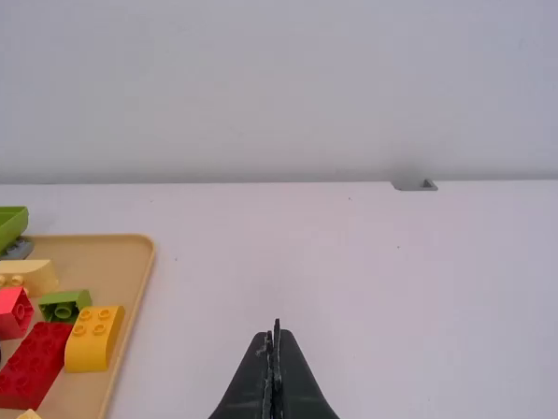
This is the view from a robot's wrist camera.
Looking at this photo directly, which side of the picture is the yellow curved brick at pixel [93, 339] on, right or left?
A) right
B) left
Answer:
B) left
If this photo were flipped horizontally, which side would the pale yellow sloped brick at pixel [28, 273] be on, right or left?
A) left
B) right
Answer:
B) right
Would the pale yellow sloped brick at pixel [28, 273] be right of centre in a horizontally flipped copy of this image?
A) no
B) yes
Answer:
B) yes
